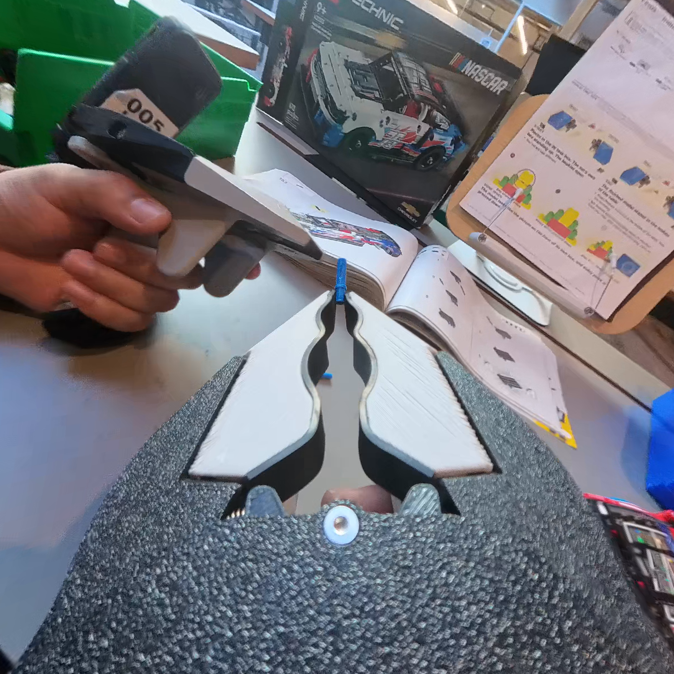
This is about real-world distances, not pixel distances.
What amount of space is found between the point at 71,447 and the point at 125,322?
7.3 centimetres

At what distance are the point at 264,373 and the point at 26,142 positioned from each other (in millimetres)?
303

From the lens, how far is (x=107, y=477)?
165mm

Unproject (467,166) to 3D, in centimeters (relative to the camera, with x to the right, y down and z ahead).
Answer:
(23.2, -30.0, 52.7)

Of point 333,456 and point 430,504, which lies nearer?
point 430,504

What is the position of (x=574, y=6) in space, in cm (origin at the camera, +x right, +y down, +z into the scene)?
(343.1, -477.4, 420.1)

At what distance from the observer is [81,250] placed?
180 millimetres

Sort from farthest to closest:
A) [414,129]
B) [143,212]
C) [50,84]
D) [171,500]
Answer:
[414,129]
[50,84]
[143,212]
[171,500]

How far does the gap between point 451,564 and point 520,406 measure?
362mm

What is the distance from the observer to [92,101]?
0.605 ft

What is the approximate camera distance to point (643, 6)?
1.449 ft

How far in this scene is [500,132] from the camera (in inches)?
17.78

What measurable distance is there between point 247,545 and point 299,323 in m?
0.07

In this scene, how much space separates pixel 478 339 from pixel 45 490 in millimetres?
411

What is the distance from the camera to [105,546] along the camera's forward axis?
0.05m

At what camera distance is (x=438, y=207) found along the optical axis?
0.58 meters

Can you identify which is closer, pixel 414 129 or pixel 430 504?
pixel 430 504

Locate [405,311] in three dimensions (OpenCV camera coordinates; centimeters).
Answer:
(7.5, -2.8, 32.6)

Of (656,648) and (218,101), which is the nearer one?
(656,648)

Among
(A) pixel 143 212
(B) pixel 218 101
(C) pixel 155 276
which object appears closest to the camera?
(A) pixel 143 212

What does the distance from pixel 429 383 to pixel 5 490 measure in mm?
196

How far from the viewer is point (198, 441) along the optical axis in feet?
0.23

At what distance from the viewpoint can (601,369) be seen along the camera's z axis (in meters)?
0.51
